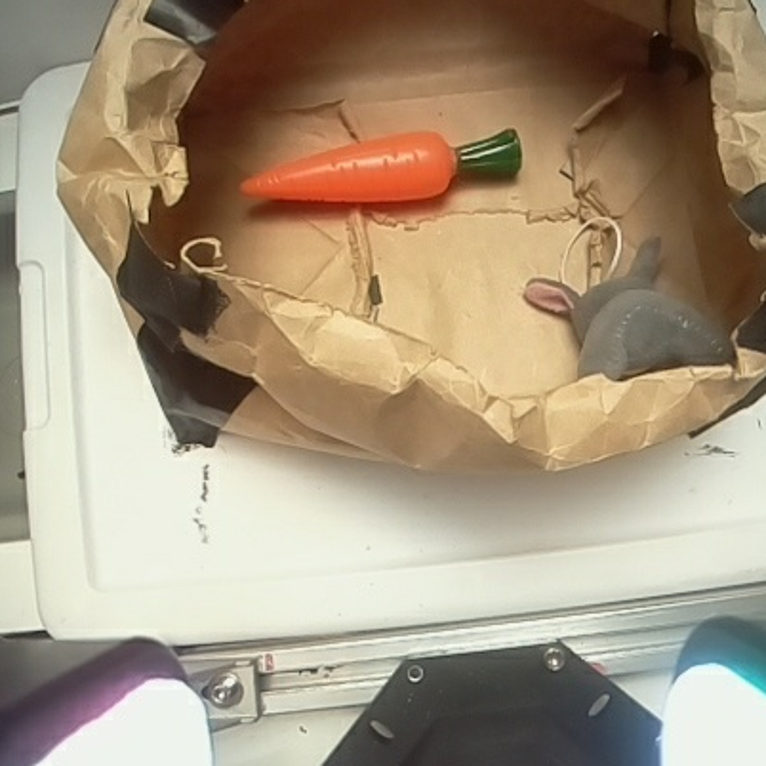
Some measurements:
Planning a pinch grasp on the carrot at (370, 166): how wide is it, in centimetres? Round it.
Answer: 3 centimetres, roughly.
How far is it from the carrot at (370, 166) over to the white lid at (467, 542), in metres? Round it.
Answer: Approximately 0.18 metres.
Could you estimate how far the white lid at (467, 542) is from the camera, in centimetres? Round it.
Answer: Depth: 30 centimetres.
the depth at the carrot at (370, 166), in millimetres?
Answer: Approximately 284 millimetres.
